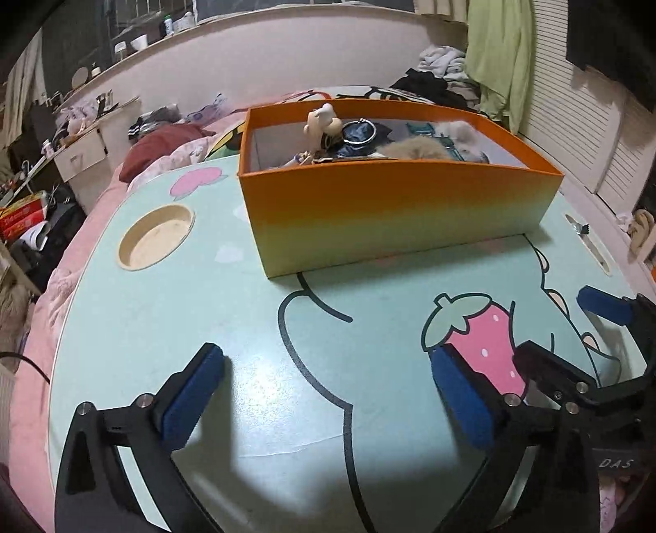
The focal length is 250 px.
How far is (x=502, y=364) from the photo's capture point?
0.10 m

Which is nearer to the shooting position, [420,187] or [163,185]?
[420,187]

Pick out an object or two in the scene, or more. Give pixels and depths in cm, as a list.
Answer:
- table (163, 328): 11.5 cm
- orange box (393, 209): 11.8 cm

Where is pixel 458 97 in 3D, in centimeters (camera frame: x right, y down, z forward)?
(59.6, -79.8, 80.6)

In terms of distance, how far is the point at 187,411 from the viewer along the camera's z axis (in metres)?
0.07

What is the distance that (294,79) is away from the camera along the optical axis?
993mm

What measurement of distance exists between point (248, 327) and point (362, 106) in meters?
0.19

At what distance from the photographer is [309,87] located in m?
1.04

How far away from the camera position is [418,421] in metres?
0.09

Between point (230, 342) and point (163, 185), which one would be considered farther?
point (163, 185)

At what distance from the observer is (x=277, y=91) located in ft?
3.40

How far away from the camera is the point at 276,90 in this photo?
1.03 meters

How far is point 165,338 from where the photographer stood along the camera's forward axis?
4.39 inches

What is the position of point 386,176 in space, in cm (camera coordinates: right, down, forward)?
(2.6, -4.3, 10.2)

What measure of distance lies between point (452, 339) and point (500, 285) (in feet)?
0.19

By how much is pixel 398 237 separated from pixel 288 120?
13.3 centimetres

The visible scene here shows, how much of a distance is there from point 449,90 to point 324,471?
4.421 ft
